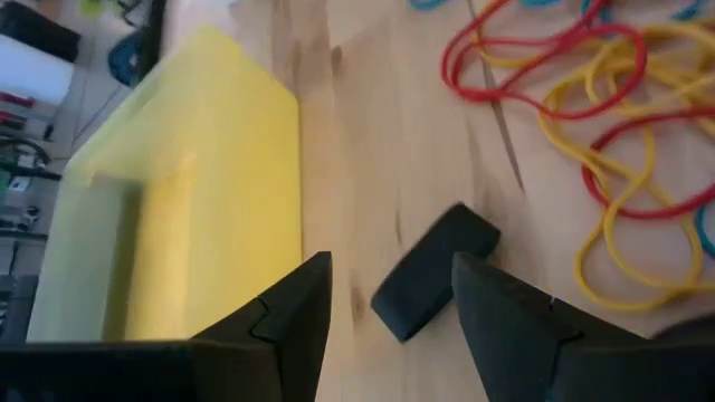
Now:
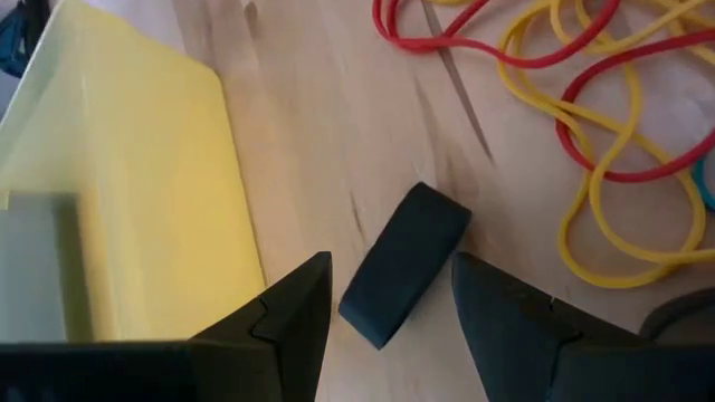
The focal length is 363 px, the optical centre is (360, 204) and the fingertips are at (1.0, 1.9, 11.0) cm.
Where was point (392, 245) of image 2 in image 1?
[425, 254]
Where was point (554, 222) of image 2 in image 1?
[572, 249]
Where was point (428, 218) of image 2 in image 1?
[461, 233]
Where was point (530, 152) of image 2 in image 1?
[557, 188]
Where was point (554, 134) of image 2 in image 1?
[579, 175]
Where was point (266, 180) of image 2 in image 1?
[322, 192]
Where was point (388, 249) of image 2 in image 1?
[421, 257]
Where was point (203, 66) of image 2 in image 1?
[288, 92]
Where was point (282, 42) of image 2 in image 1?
[358, 81]
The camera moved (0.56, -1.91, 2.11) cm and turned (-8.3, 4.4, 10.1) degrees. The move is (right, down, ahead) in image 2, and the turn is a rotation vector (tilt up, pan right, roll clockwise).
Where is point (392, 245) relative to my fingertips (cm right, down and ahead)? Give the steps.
Same point in image 1: (425, 254)
Lens distortion: small
With the camera's turn undone = (425, 254) rotated by (8.3, -4.4, -10.1) degrees = (399, 192)
Disparity in y = 192 - 245 = -53 px
Pixels from centre = 192 - 204 = -12 px
Depth = (focal length * move down - pixels from centre * move ahead) / disparity = (363 * (-1.91) - (-12) * 2.11) / (-53) = (-693.33 - (-25.32)) / (-53) = -668.01 / (-53) = 12.6 cm
Right of the camera = (x - centre x) * depth / focal length = (392 - 360) * 12.6 / 363 = 1.1 cm
Down from the camera = (y - centre y) * depth / focal length = (245 - 204) * 12.6 / 363 = 1.4 cm
Offset = (right, down, depth) - fingertips = (1.1, 1.4, 12.6) - (1.0, 1.9, 11.0) = (0.1, -0.5, 1.6) cm
Is that point where the fingertips would close? no
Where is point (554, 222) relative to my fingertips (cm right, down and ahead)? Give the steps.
Same point in image 1: (572, 249)
Lens distortion: small
With the camera's turn undone = (572, 249) rotated by (8.3, -4.4, -10.1) degrees = (536, 162)
Disparity in y = 162 - 222 = -60 px
Pixels from centre = 162 - 204 = -42 px
Depth = (focal length * move down - pixels from centre * move ahead) / disparity = (363 * (-1.91) - (-42) * 2.11) / (-60) = (-693.33 - (-88.62)) / (-60) = -604.71 / (-60) = 10.1 cm
Right of the camera = (x - centre x) * depth / focal length = (554 - 360) * 10.1 / 363 = 5.4 cm
Down from the camera = (y - centre y) * depth / focal length = (222 - 204) * 10.1 / 363 = 0.5 cm
Offset = (right, down, depth) - fingertips = (5.4, 0.5, 10.1) - (1.0, 1.9, 11.0) = (4.4, -1.4, -0.9) cm
Is that point where the fingertips would close? maybe
